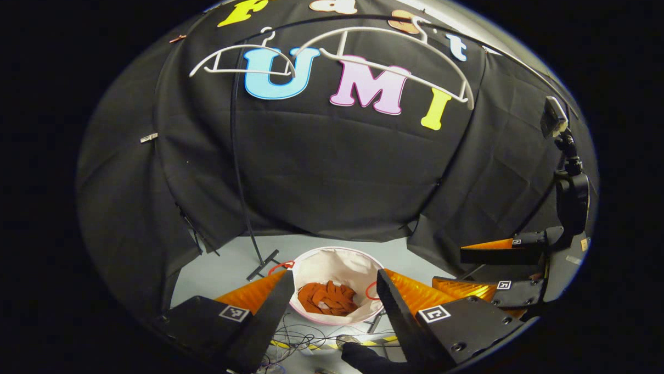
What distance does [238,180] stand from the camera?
0.60 meters

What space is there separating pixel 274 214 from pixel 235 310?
3.542 ft

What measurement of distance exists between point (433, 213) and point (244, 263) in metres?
1.41

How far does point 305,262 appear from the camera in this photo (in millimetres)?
667

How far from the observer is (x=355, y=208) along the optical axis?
44.13 inches

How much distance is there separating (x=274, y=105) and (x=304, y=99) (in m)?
0.13

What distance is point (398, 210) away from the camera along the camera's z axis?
1189 millimetres

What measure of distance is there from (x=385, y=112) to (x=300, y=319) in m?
1.21

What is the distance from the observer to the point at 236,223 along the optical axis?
1.10m

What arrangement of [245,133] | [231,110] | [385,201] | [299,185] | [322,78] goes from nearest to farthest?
[231,110]
[322,78]
[245,133]
[299,185]
[385,201]

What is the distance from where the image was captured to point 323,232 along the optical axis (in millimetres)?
1234

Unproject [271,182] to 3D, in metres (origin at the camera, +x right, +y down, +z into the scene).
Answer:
(-0.332, -0.032, 0.928)

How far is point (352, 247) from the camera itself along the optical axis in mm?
1217

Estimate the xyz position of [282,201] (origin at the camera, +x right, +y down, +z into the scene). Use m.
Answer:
(-0.297, 0.100, 1.025)

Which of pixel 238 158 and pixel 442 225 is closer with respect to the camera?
pixel 238 158

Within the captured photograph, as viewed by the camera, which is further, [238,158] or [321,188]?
[321,188]

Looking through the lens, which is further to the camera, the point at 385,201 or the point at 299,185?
the point at 385,201

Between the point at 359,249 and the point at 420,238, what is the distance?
50.0cm

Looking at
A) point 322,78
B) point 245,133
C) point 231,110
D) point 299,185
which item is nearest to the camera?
point 231,110

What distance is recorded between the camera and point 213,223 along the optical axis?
0.96 metres

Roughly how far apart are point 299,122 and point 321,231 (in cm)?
85.9

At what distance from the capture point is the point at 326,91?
657mm

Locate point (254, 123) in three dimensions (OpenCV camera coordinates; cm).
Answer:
(-35.9, -33.3, 70.8)
